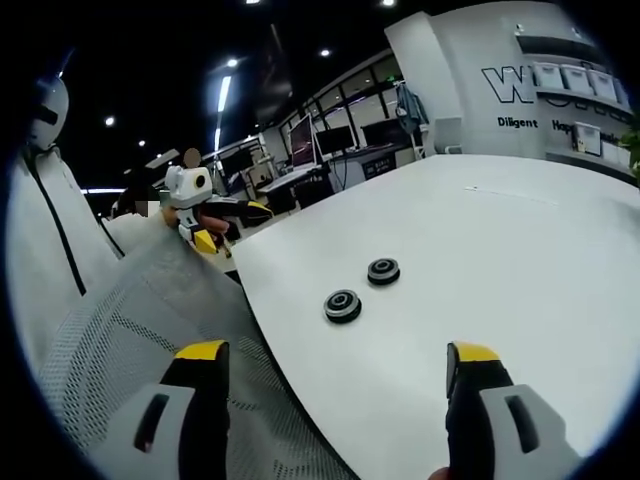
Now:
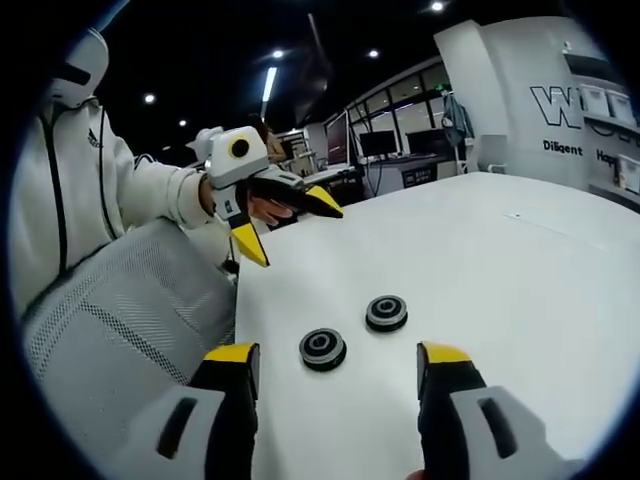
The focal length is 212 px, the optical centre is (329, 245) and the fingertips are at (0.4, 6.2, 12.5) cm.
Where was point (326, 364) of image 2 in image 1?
[347, 316]
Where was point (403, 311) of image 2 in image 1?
[396, 267]
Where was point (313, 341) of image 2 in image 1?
[334, 299]
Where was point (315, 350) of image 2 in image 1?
[336, 306]
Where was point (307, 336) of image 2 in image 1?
[329, 296]
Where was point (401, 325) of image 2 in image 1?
[396, 278]
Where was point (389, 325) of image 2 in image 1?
[386, 278]
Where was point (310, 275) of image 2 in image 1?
[307, 257]
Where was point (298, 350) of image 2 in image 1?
[322, 308]
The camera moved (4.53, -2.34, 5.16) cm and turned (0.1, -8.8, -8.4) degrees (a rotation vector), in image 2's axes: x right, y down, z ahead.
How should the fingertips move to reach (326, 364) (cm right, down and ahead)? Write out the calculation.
Same point in image 1: (347, 316)
Lens distortion: large, but it mostly cancels out here
Corrected for the turn = (347, 316) rotated by (-0.1, 8.8, 8.4) degrees = (369, 322)
Shift in x = 369 - 326 = 43 px
Pixels from centre = 369 - 329 = 40 px
Depth = (focal length * move right - pixels from centre * move ahead) / shift = (212 * 4.53 - 40 * 5.16) / 43 = (960.36 - 206.4) / 43 = 753.96 / 43 = 17.5 cm
Right of the camera ≈ -0.2 cm
Down from the camera ≈ 11.0 cm
Offset = (right, down, depth) - fingertips = (-0.2, 11.0, 17.5) - (0.4, 6.2, 12.5) = (-0.6, 4.8, 5.0) cm
Would closing now pinch that exact spot? no
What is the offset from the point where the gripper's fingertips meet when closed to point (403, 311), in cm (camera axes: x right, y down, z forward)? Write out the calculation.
Same point in image 1: (396, 267)
Lens distortion: too large to triangulate
Depth by eye ≈ 19.5 cm
Right of the camera ≈ 7.4 cm
Down from the camera ≈ 6.5 cm
Offset = (right, down, depth) - fingertips = (7.4, 6.5, 19.5) - (0.4, 6.2, 12.5) = (7.0, 0.3, 7.0) cm
Would closing now pinch that exact spot? no
